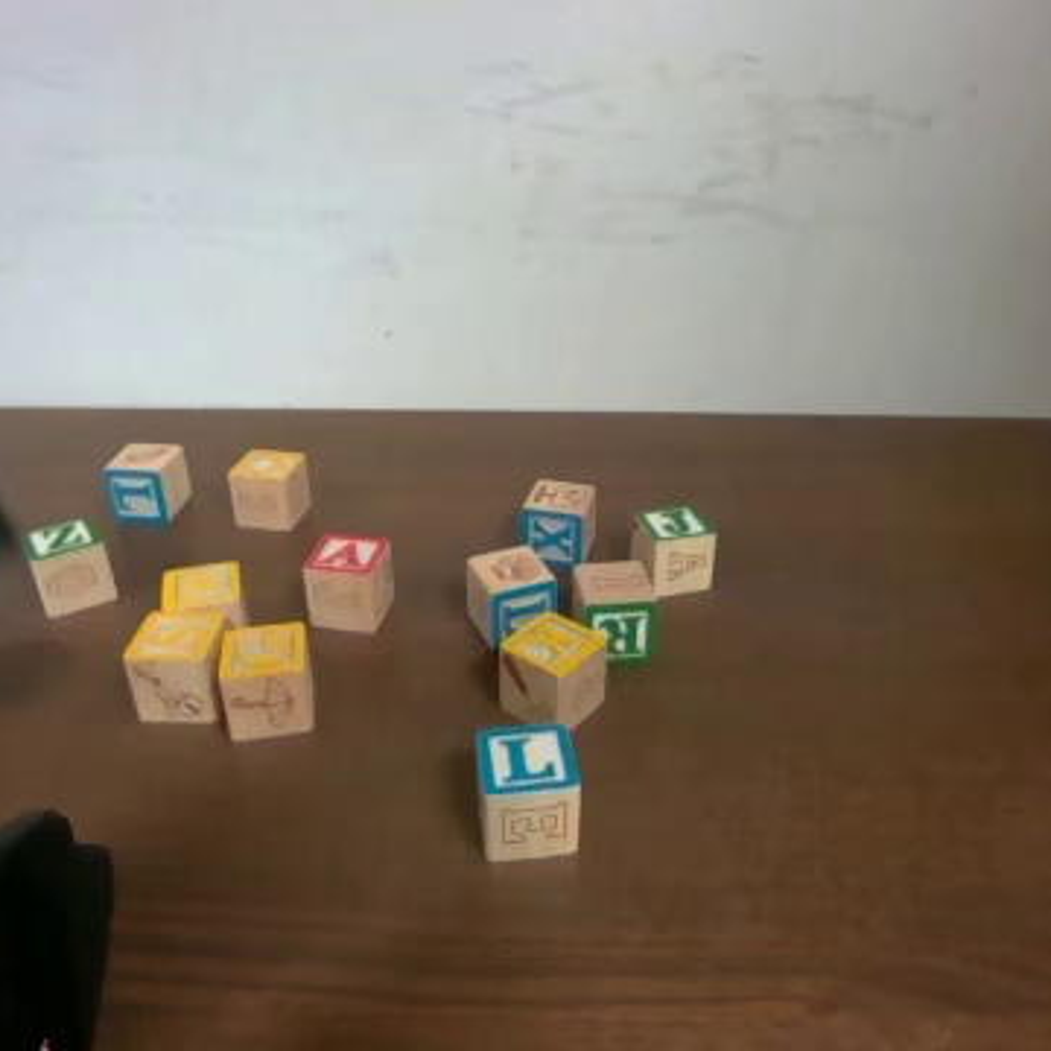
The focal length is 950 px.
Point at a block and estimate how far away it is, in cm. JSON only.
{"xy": [529, 757], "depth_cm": 30.4}
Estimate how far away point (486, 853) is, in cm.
30.7
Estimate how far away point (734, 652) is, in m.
0.41
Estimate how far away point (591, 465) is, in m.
0.56
